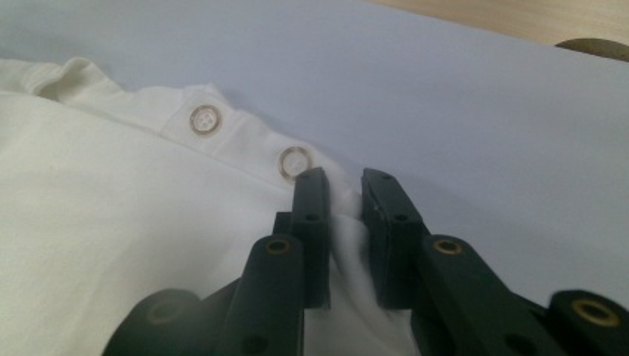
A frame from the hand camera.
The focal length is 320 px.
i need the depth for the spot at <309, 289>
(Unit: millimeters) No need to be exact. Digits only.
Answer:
78
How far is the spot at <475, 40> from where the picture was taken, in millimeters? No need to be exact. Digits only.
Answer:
152
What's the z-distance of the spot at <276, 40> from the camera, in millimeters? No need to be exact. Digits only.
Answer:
169
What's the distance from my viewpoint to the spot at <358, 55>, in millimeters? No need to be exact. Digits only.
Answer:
156
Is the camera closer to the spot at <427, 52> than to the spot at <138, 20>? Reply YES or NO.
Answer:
YES
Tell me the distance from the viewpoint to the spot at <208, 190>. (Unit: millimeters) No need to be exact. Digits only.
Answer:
109
